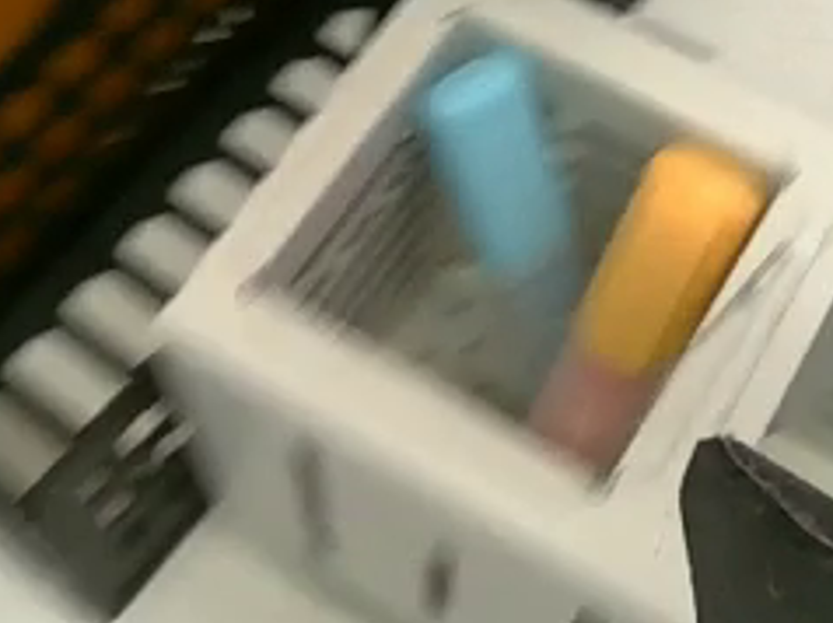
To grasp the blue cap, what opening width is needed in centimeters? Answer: 2.5
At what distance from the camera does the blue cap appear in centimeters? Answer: 28.7
